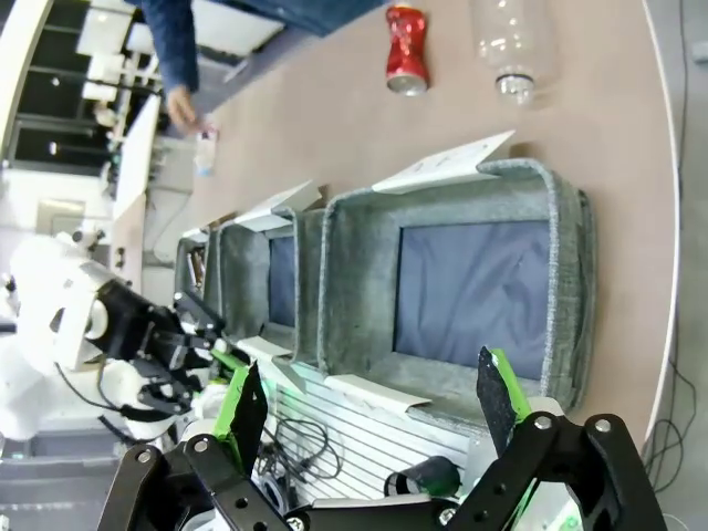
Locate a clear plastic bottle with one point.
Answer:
[511,45]

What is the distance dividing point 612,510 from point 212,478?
9.7 cm

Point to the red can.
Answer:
[405, 50]

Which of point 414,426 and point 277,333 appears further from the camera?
point 277,333

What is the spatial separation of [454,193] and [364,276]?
0.156 m

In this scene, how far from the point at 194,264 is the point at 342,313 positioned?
561mm

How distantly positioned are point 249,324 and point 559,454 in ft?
2.302

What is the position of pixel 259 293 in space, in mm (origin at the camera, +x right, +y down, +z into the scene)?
(-164, 32, 752)

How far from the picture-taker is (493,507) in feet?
0.235

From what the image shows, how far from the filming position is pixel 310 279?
20.74 inches

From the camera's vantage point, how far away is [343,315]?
49.0cm

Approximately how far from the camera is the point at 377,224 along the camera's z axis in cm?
49.1

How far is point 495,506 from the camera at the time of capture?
72 millimetres

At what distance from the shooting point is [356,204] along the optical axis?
0.456 metres

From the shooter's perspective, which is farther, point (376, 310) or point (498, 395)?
point (376, 310)

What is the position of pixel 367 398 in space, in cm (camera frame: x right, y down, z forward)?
(2.2, 12.6, 40.4)

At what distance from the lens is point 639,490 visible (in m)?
0.066

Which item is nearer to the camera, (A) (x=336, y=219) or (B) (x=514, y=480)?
(B) (x=514, y=480)

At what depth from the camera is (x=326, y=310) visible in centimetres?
47.2

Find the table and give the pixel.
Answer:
(332, 123)
